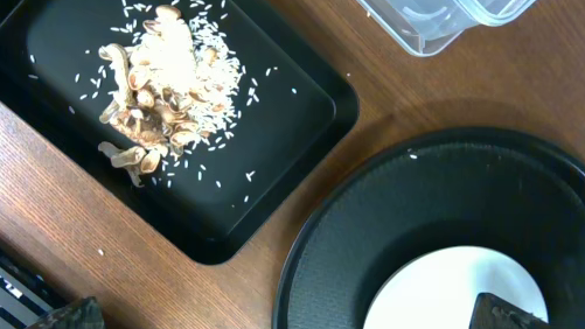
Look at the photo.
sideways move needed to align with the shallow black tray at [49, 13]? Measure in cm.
It comes to 19.6cm to the left.
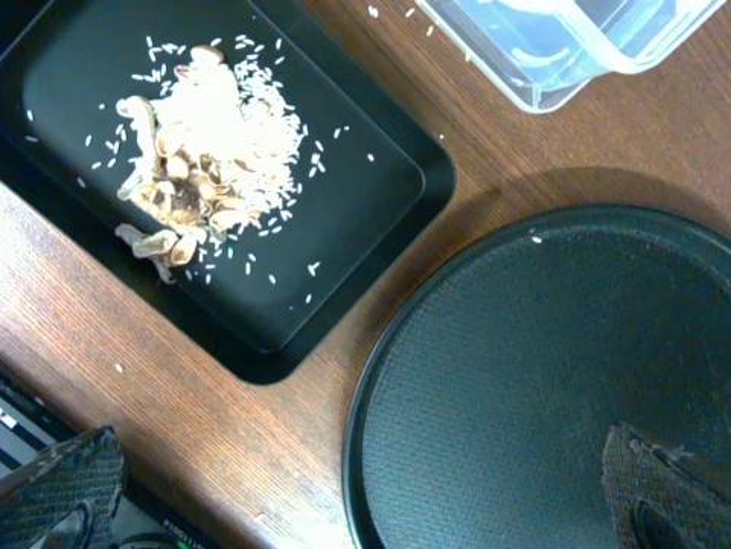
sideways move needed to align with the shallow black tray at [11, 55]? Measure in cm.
It comes to 22.0cm to the left.
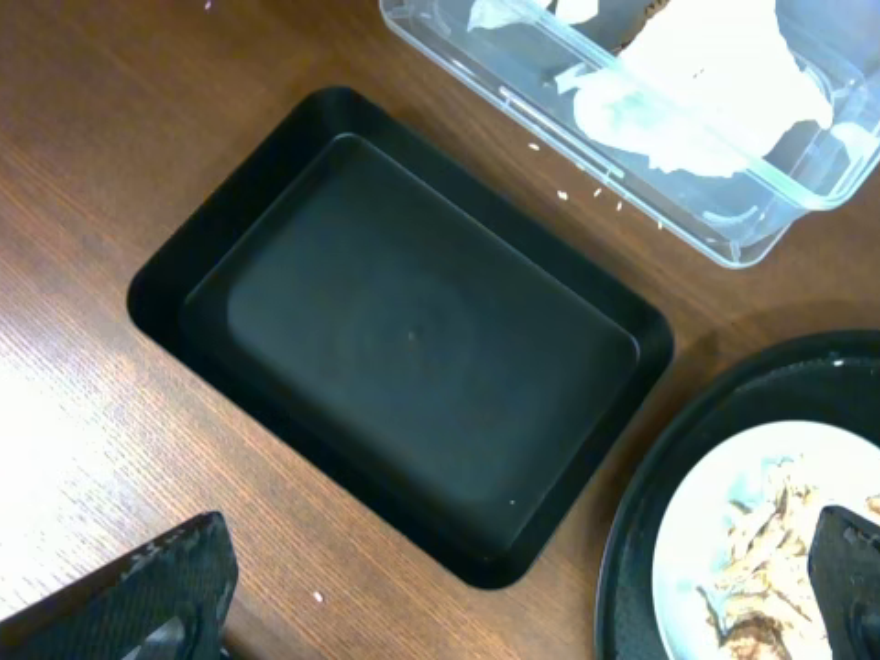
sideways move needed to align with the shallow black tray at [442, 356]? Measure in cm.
It comes to 5.3cm to the left.
